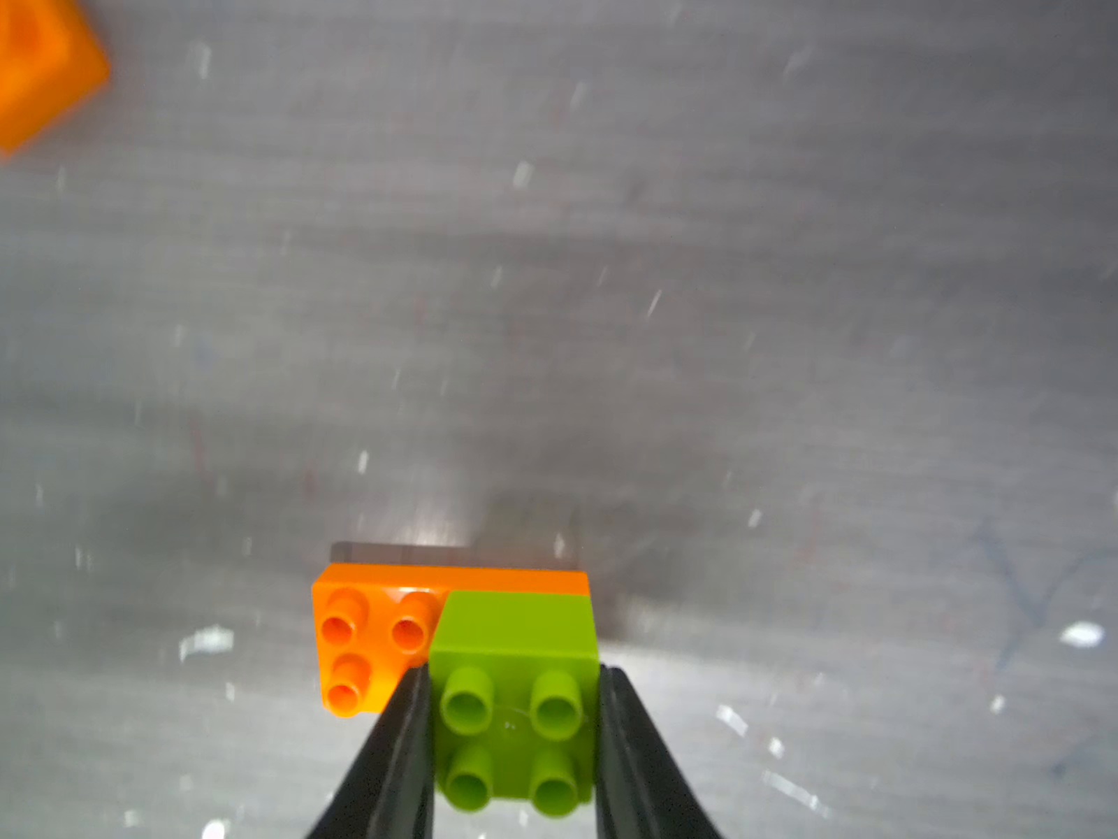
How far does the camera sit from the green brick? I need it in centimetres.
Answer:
8.3
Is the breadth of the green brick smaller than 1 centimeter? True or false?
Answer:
false
